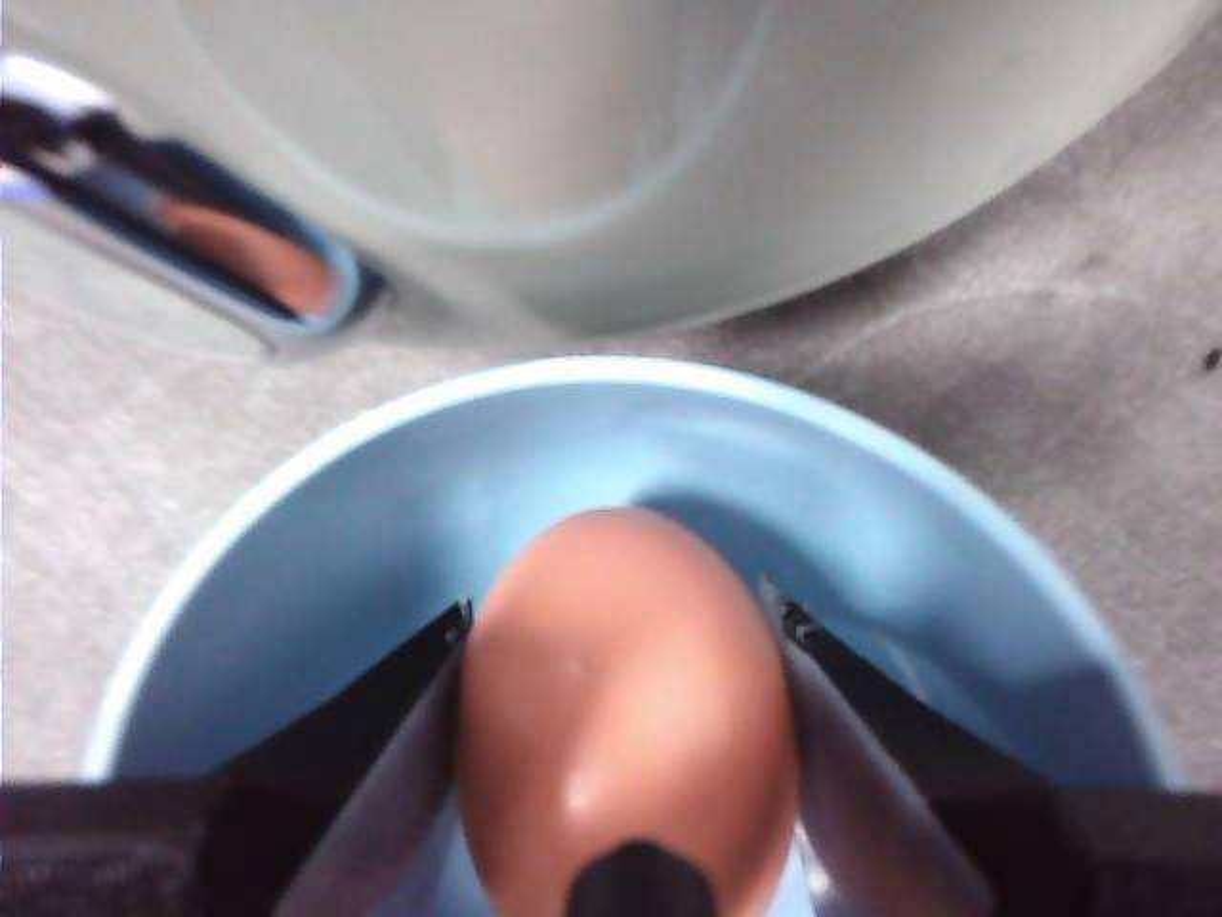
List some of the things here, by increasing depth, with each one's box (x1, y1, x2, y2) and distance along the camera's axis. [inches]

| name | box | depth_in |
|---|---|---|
| shiny metal utensil | [0, 52, 380, 355] | 2.6 |
| light blue bowl | [86, 357, 1174, 785] | 4.4 |

